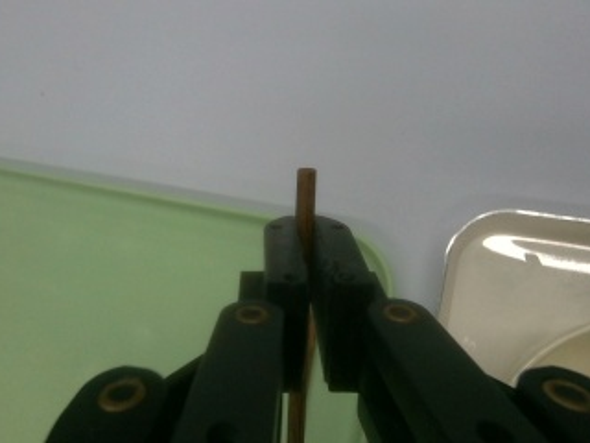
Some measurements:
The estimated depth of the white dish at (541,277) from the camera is 217 mm.
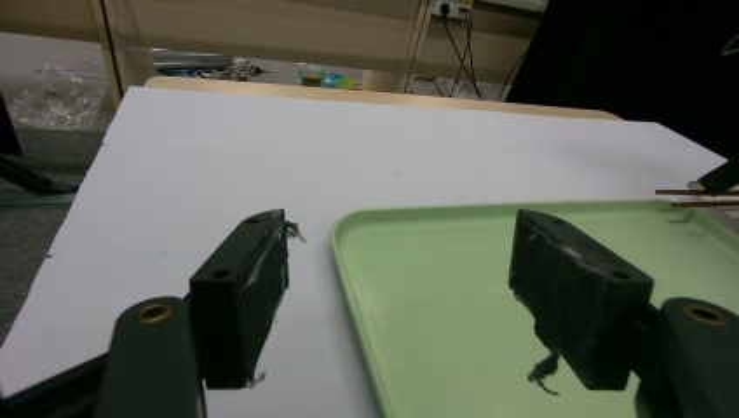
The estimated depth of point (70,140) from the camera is 1416 mm.
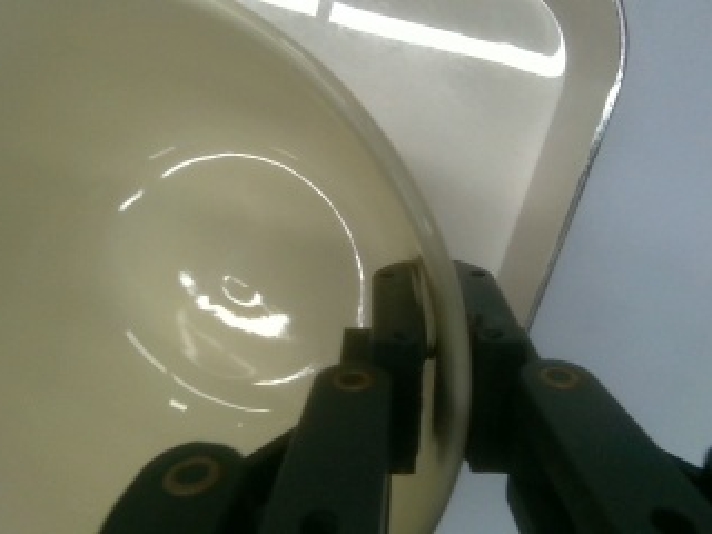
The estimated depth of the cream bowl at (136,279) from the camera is 155 mm.
